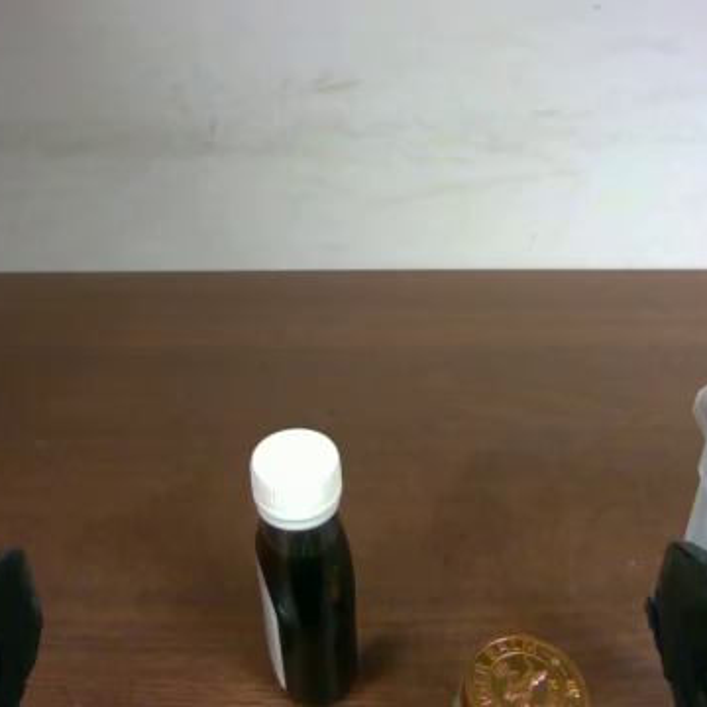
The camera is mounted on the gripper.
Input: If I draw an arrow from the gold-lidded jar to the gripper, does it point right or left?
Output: Left
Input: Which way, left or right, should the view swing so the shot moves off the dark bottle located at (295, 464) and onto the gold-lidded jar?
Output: Right
